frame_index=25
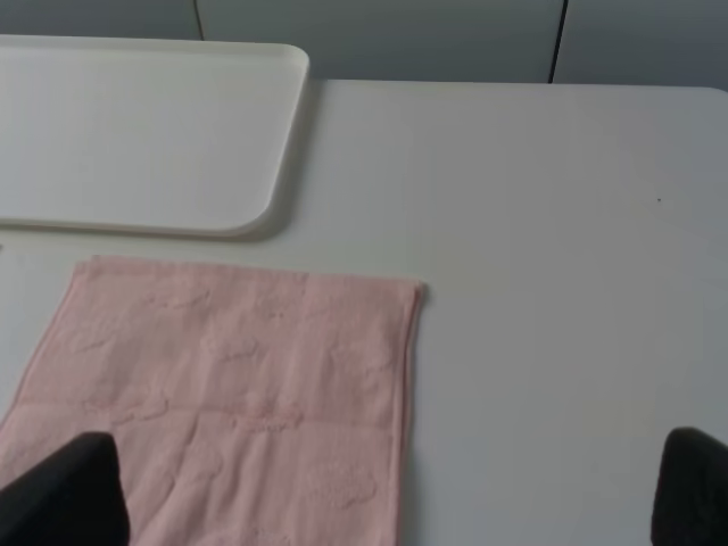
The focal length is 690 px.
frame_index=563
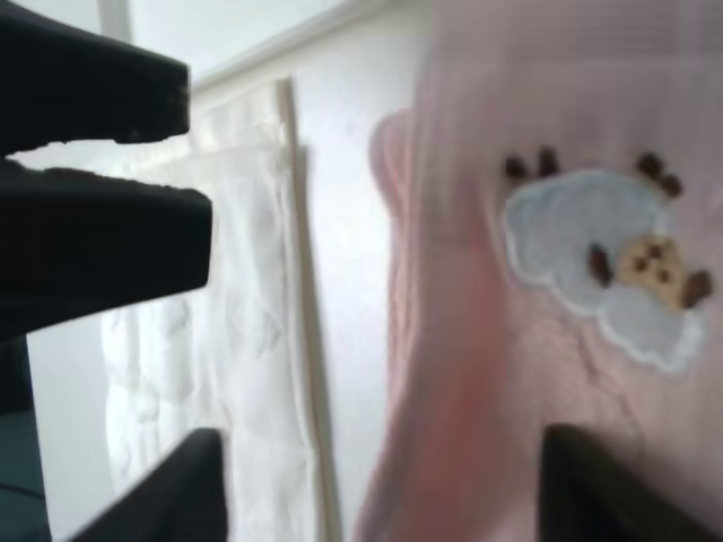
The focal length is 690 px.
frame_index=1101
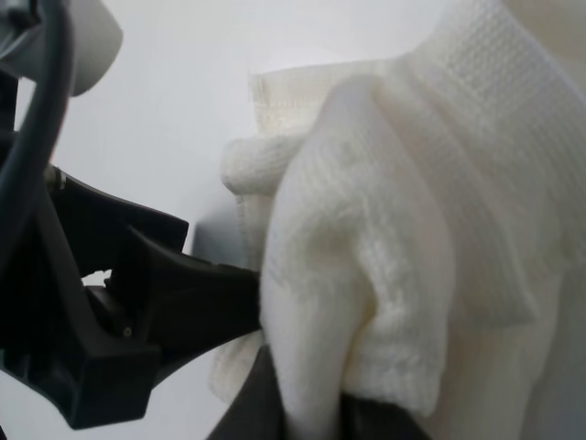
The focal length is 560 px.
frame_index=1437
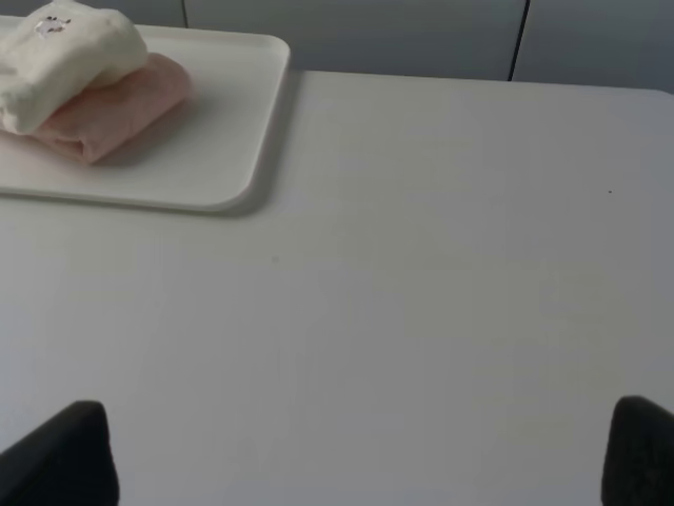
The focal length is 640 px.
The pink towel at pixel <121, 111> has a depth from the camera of 0.531 m.
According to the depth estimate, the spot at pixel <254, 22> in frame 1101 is 0.224 m from the camera.
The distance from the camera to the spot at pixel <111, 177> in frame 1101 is 0.325 m.
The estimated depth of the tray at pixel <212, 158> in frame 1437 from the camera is 0.550 m.
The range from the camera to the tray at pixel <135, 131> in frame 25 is 0.593 m.
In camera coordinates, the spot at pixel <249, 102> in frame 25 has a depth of 0.620 m.
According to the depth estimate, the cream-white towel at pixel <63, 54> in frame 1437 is 0.489 m from the camera.
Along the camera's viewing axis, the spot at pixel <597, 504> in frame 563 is 0.094 m out.
